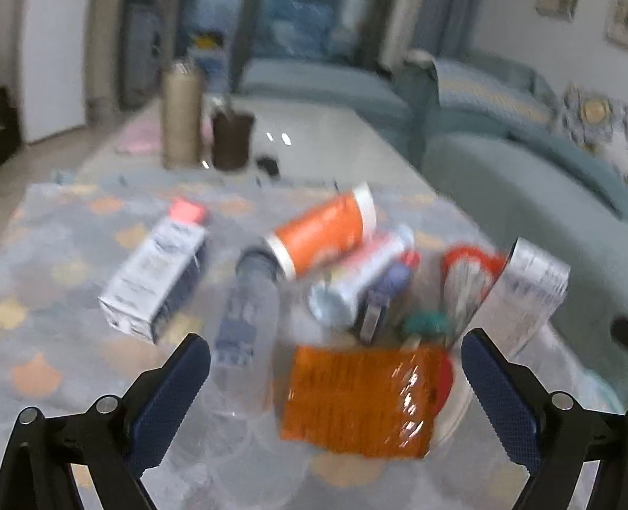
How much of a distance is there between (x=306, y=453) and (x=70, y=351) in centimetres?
21.7

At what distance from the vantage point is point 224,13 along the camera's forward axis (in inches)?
102.09

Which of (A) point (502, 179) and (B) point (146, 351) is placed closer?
(B) point (146, 351)

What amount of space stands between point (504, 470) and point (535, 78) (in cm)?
198.3

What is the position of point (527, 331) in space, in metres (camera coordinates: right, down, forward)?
(0.165, 0.061, 0.209)

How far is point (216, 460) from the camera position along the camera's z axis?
0.187m

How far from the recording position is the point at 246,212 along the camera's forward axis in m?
0.431

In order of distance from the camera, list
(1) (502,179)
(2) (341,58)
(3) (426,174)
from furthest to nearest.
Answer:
(2) (341,58), (3) (426,174), (1) (502,179)

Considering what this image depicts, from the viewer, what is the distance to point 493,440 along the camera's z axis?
8.58 inches

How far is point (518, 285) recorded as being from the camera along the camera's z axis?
199 millimetres

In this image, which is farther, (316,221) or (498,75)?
(498,75)

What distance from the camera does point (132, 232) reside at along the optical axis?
0.356 m

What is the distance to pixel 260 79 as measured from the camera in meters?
1.144

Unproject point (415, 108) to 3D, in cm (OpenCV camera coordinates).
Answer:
(41.1, -60.5, 119.6)

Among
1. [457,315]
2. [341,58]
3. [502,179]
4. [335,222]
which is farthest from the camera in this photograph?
[341,58]

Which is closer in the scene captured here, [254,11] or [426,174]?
[426,174]

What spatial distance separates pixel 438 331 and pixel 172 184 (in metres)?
0.420

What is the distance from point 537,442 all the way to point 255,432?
0.202m

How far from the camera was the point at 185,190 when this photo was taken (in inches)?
17.74

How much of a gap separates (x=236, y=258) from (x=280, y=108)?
2.357 ft

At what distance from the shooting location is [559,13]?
1.065 metres

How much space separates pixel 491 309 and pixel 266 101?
3.180 feet

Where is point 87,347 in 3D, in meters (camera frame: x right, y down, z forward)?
(-0.201, 0.082, 0.228)
